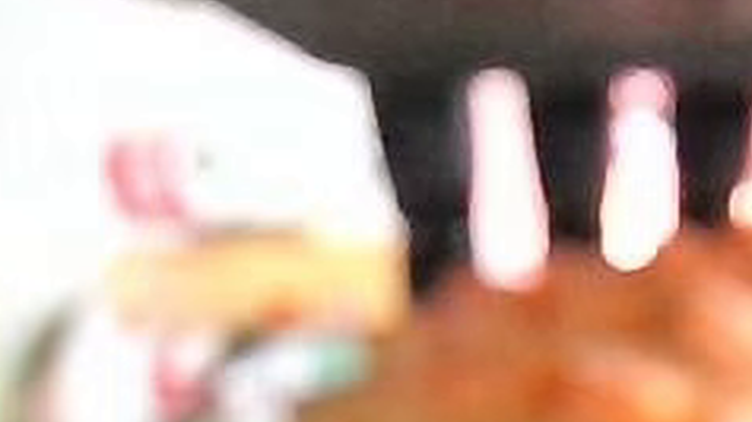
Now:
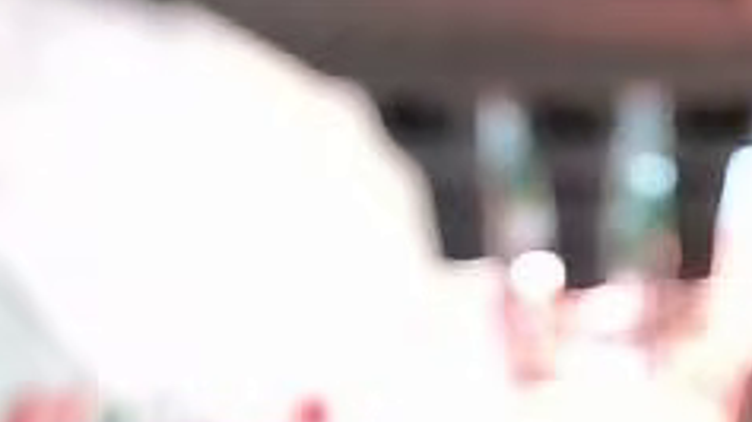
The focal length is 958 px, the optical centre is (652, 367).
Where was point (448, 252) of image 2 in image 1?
moved
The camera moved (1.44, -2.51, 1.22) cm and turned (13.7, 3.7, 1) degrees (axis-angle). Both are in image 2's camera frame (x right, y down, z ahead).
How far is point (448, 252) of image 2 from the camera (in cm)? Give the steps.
In image 1: it moved, so can't triangulate
Depth ≈ 12.9 cm
